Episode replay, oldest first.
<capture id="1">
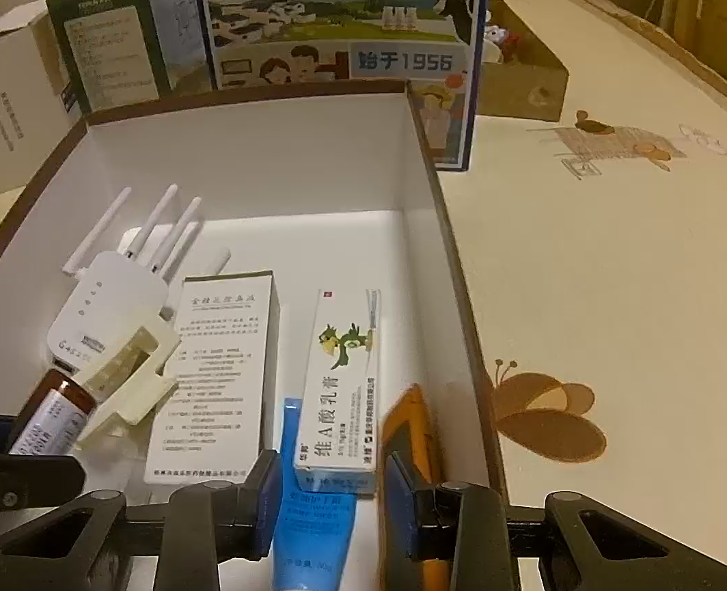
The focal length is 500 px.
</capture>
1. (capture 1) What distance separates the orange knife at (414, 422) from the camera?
25.7 cm
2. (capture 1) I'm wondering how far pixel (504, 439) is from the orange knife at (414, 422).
6.1 cm
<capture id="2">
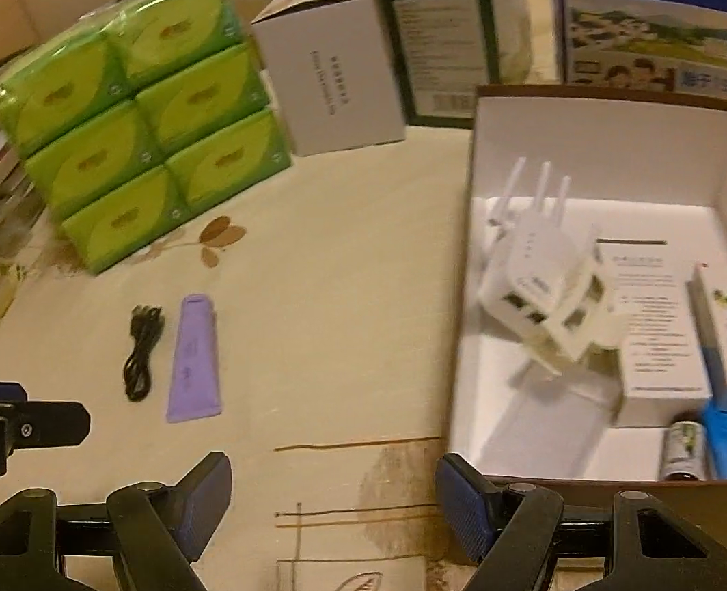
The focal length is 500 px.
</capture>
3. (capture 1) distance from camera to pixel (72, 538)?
7.1 cm
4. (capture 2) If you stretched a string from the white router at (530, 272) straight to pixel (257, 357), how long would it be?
21.3 cm
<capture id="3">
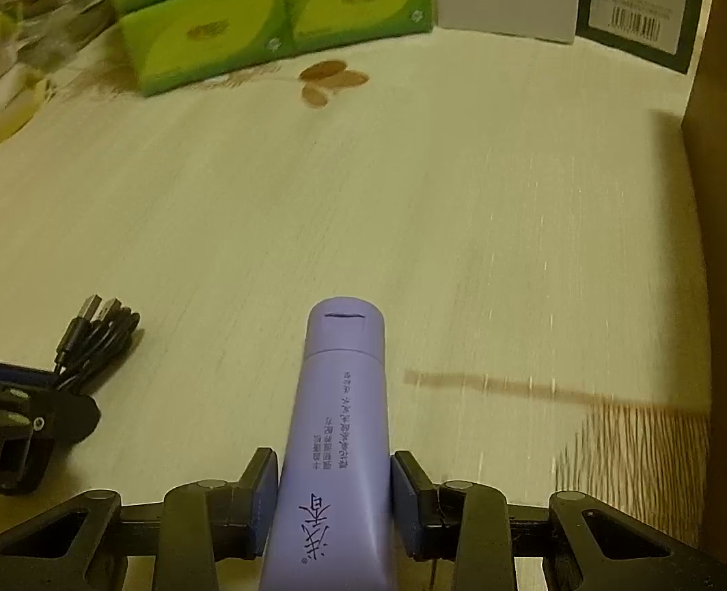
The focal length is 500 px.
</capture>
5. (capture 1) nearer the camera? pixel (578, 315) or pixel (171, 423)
pixel (171, 423)
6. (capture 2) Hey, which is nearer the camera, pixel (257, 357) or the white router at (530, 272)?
the white router at (530, 272)
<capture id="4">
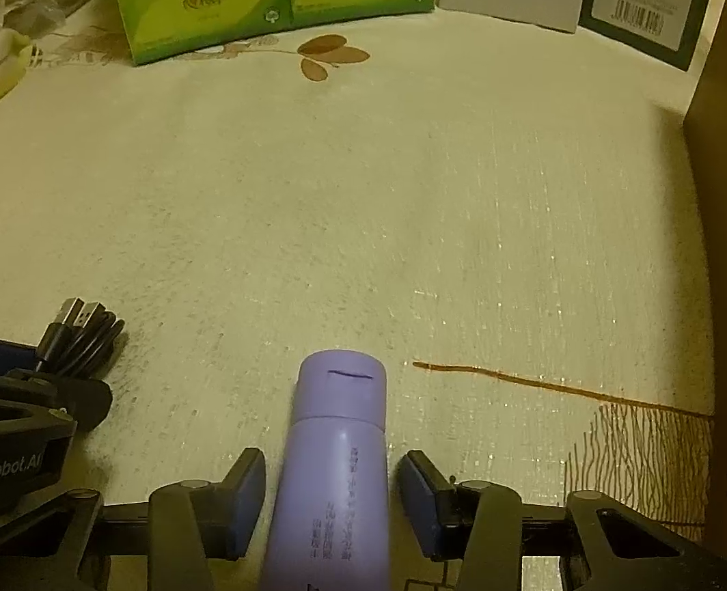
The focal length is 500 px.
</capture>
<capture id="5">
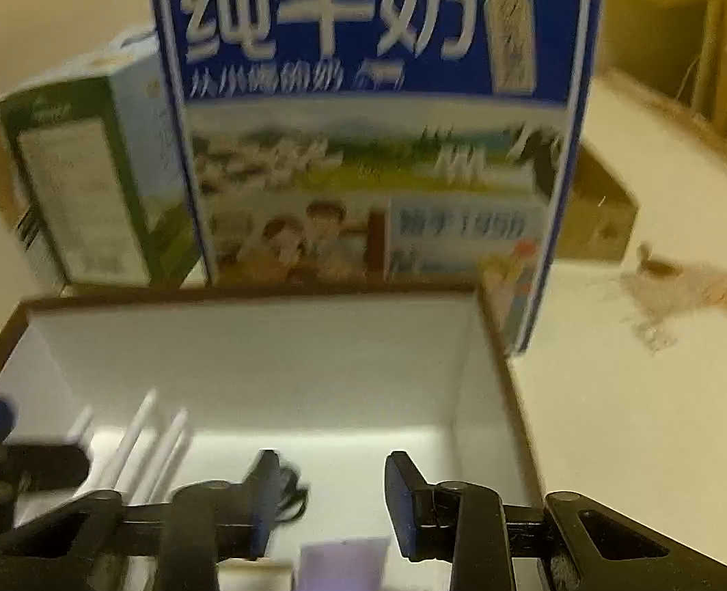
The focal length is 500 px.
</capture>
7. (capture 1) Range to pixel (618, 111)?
57.5 cm
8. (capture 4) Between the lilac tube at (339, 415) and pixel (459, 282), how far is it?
10.0 cm
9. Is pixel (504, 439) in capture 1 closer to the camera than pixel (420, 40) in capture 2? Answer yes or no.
yes
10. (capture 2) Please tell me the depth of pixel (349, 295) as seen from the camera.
41.8 cm
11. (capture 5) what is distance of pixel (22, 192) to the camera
35.9 cm
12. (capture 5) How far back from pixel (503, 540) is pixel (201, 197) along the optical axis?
21.4 cm
